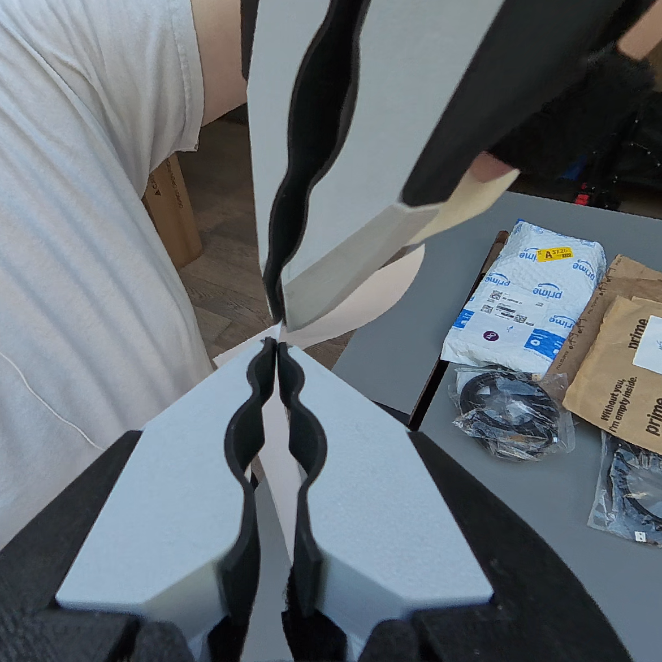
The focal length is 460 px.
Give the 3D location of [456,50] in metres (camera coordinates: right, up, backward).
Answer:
(0.019, 0.044, -0.082)

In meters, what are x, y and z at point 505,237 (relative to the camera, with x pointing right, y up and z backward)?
(0.364, 0.188, -1.057)

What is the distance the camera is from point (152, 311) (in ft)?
1.30

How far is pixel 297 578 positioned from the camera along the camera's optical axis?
3.08 inches

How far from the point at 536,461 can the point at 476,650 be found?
0.71 meters

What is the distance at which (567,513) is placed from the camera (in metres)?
0.64

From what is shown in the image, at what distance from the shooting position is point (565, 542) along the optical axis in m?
0.61

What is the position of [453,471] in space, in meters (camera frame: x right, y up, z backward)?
(0.022, -0.027, -0.086)

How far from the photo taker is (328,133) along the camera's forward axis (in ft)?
0.40

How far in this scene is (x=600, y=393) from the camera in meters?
0.73

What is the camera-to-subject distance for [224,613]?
0.227ft

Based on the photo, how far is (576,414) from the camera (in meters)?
0.75

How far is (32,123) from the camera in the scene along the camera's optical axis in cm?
32.9
